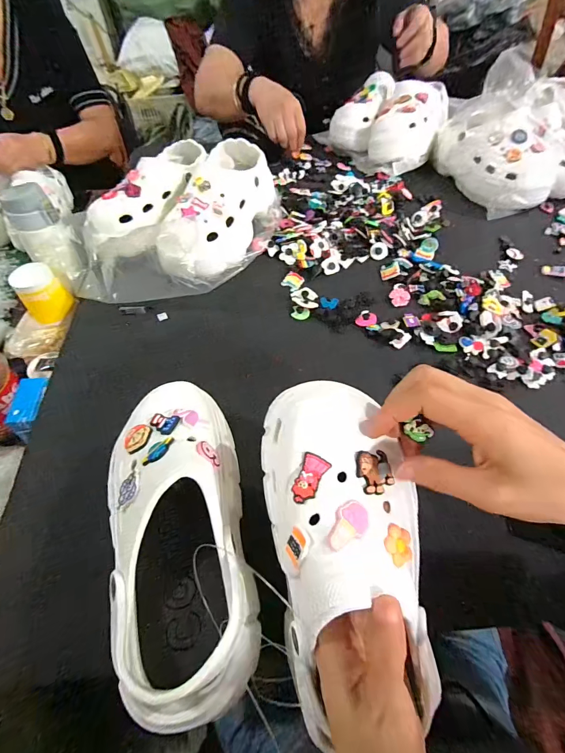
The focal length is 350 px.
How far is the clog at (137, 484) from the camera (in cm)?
27.1
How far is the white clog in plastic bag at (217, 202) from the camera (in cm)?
55.2
